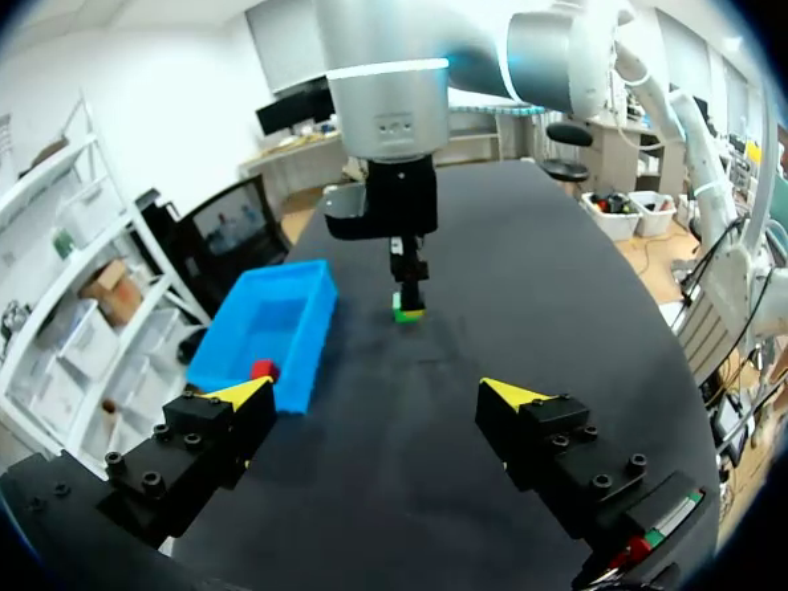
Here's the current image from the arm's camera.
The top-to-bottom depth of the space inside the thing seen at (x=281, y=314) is 6.8 cm.
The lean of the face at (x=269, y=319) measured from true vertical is 88°.
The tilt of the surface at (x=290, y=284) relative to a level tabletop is 87°.
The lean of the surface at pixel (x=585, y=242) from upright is 90°.
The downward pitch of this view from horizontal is 42°.
